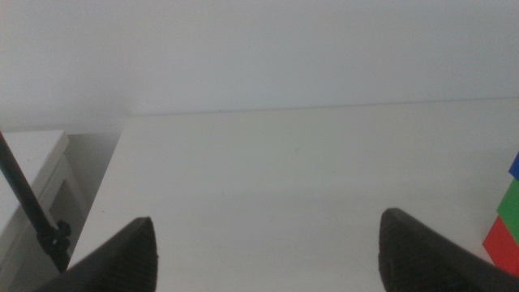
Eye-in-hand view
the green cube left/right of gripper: right
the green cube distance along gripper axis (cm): 23.8
